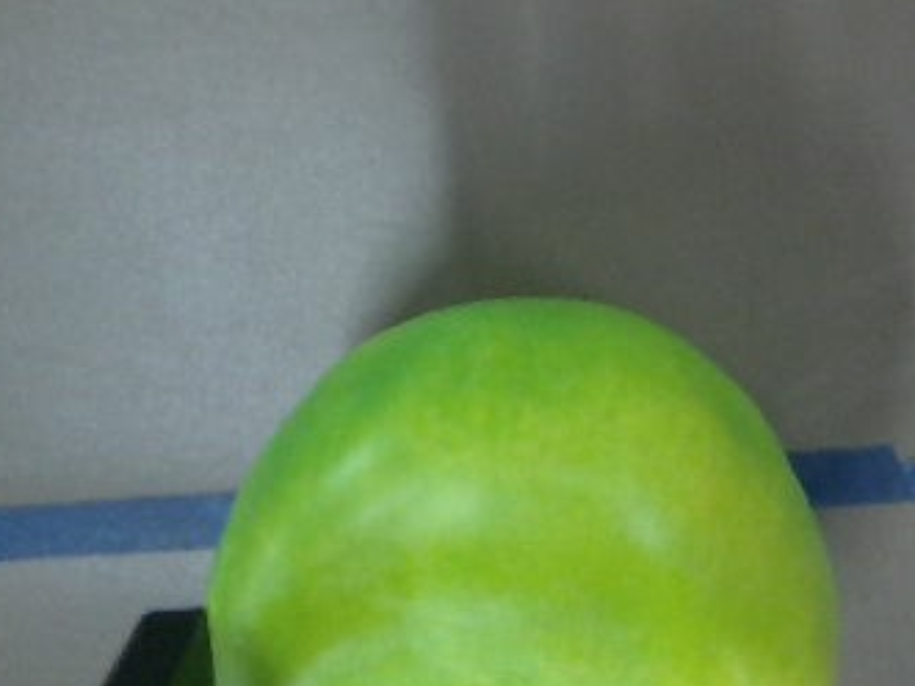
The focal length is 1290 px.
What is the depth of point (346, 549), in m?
0.14
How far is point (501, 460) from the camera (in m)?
0.14
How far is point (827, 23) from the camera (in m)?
0.19
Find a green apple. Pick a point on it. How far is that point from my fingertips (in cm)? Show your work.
Where the fingertips would meet: pixel (595, 632), depth ≈ 16.0 cm
Green apple: pixel (523, 576), depth ≈ 14.0 cm
Forward = object depth - fingertip depth = 14.0 - 16.0 = -2.0 cm
Right of the fingertips ≈ -0.9 cm
Down from the fingertips ≈ -1.3 cm
Straight-line distance = sqrt(forward^2 + right^2 + down^2) = sqrt((-2.0)^2 + (-0.9)^2 + (-1.3)^2) = 2.5 cm
